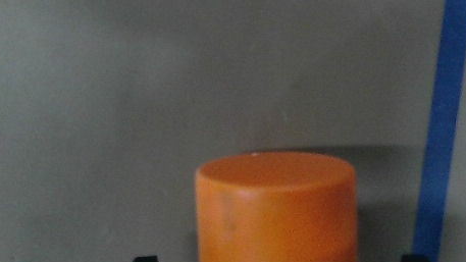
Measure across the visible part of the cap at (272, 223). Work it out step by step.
True size ≈ 4.5 cm
Edges: (198, 227), (356, 219)
Size in the image = √((356 - 198)² + (227 - 219)²) = 158 px
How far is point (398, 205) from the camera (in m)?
0.16
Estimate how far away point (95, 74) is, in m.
0.15
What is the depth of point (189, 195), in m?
0.16
